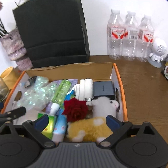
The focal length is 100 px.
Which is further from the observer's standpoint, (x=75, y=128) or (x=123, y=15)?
(x=123, y=15)

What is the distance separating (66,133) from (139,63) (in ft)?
1.331

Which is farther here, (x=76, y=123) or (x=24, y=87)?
(x=24, y=87)

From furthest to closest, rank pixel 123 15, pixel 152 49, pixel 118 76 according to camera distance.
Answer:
pixel 152 49
pixel 123 15
pixel 118 76

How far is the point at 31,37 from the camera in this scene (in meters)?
0.300

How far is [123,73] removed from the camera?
1.137 ft

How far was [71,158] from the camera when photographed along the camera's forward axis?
39mm

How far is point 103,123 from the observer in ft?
0.566

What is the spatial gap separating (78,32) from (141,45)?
0.279m

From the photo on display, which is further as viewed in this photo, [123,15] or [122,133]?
[123,15]

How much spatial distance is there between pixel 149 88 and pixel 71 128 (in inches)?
11.40

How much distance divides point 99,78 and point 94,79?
0.057ft

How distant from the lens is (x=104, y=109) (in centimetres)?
20.1

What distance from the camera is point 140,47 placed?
0.354 meters

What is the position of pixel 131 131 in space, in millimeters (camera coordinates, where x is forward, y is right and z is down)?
(75, 47, 44)

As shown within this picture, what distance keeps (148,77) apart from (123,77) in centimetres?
11.1

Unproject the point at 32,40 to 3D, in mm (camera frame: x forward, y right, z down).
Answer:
(311, -195, -174)

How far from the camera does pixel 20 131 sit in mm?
66

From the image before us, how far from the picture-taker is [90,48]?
443mm

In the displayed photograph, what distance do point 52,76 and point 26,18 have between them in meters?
0.250

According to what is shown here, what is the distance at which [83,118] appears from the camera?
0.197m

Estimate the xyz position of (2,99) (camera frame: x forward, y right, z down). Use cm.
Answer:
(26.1, -30.2, 4.9)

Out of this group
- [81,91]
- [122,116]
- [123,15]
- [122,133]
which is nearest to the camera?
[122,133]
